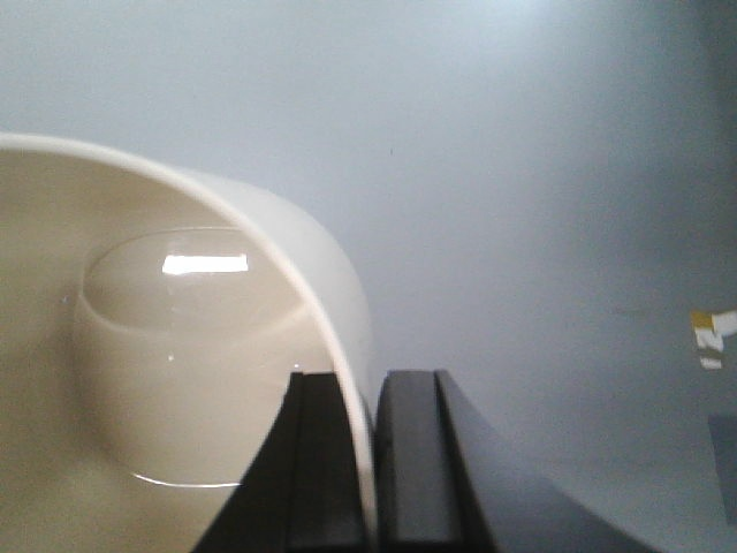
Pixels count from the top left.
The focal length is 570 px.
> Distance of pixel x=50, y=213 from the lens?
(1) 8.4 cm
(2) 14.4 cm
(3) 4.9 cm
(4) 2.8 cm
(2)
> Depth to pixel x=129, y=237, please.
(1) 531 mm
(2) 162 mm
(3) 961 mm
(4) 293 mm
(2)
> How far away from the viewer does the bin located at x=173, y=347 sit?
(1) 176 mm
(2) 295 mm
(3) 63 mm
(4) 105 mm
(1)
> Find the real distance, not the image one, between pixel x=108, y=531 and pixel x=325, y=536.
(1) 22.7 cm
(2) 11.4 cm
(2)
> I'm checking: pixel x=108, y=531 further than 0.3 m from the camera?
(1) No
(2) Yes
(1)
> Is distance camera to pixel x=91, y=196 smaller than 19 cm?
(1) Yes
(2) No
(1)
